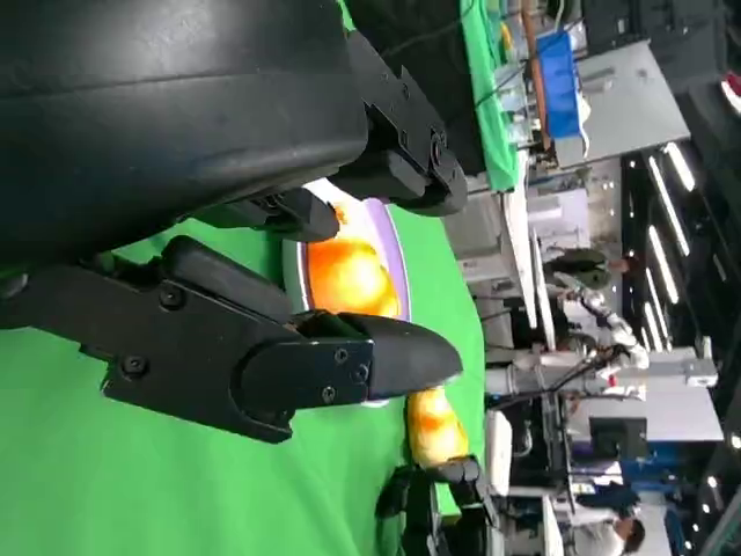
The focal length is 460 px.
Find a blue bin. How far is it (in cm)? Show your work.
Location: (554, 46)
Edge pixels: (553, 33), (566, 136)
Size in the image = sqrt((566 - 553)^2 + (136 - 33)^2) = 104 px
True size ≈ 23.8 cm
Distance from the camera = focal length * true size / size in the image = 460 * 23.8 / 104 = 105.3 cm
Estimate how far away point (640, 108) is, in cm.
138.7
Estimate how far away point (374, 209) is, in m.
0.420
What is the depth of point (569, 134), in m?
1.120
